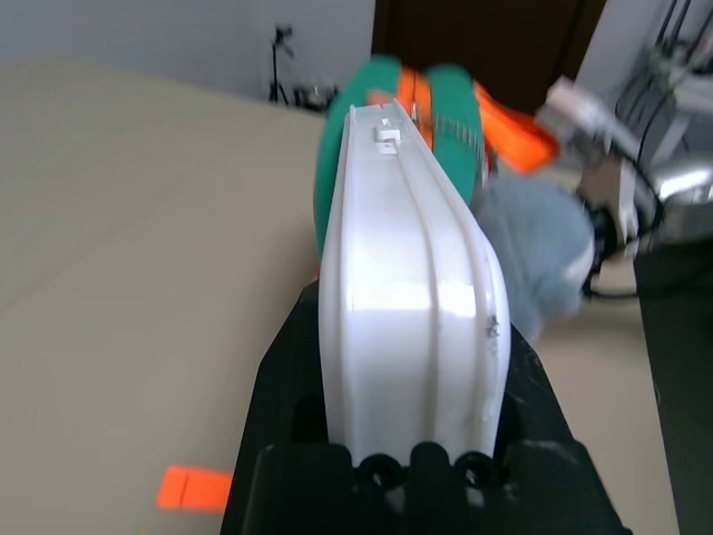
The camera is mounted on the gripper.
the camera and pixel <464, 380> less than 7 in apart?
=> yes
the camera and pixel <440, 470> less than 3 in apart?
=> yes
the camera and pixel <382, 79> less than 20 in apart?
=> yes
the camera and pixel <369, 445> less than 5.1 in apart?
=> yes
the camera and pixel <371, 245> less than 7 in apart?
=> yes
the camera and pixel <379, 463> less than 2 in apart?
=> no
